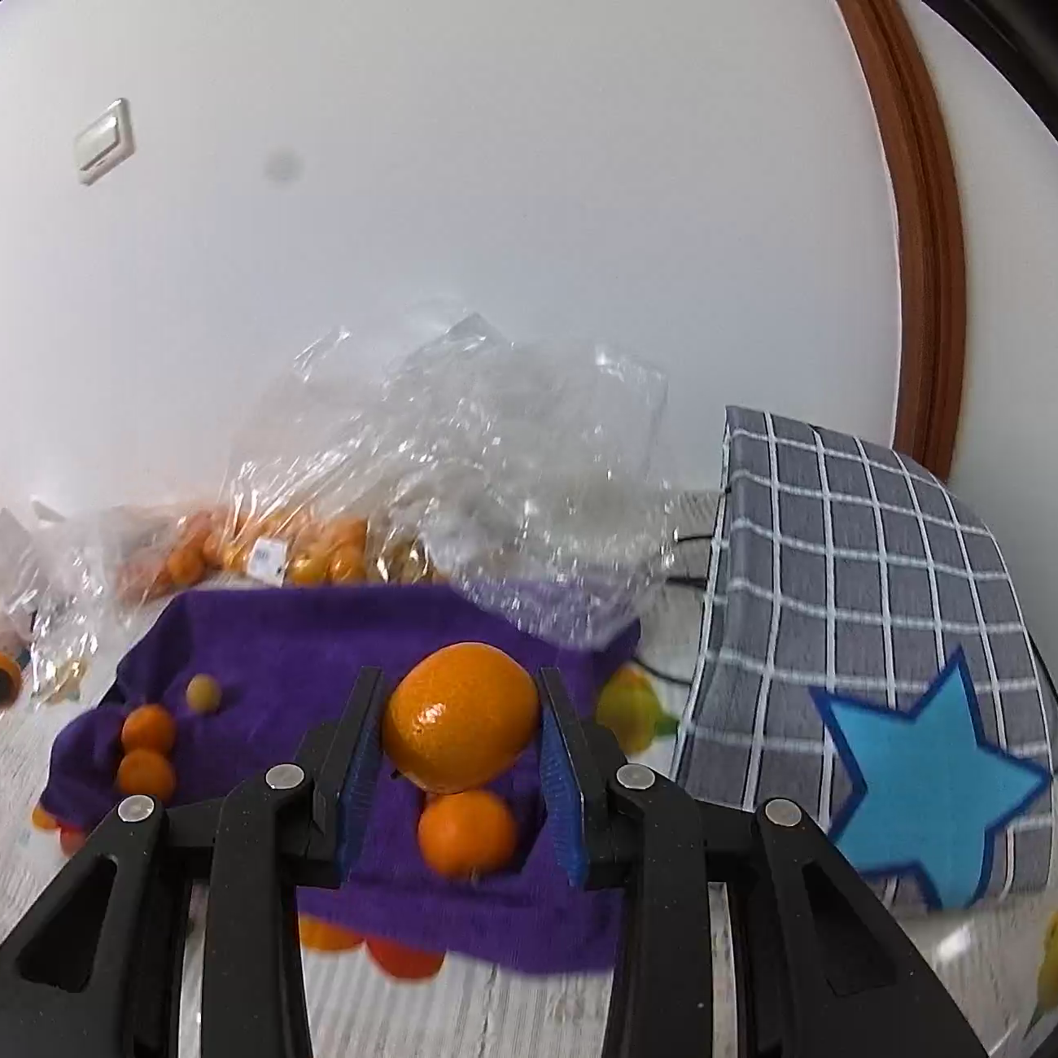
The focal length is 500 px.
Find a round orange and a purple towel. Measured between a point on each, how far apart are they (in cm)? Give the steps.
Round orange: pixel (461, 718), depth ≈ 10.0 cm
Purple towel: pixel (285, 655), depth ≈ 35.0 cm
Gap in the image plane ≈ 13.6 cm
Depth gap = 35.0 - 10.0 = 25.0 cm
Total distance = sqrt(gap in the image plane^2 + depth gap^2) = sqrt(13.6^2 + 25.0^2) = 28.5 cm
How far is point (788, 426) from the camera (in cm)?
30.4
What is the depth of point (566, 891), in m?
0.153
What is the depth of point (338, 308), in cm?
41.2
